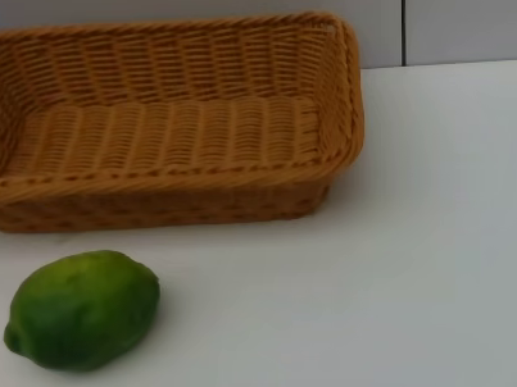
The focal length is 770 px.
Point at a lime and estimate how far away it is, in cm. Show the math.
Location: (82, 309)
Edge pixels: (70, 370), (96, 251)
Size in the image = √((96 - 70)² + (370 - 251)²) = 122 px
Actual size ≈ 7.0 cm
Depth = focal length · actual size / size in the image = 770 · 7.0 / 122 = 44.2 cm
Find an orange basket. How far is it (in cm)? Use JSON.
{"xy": [157, 115], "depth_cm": 63.4}
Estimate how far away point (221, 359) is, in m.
0.47
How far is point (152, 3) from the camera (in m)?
0.62
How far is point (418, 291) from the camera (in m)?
0.50
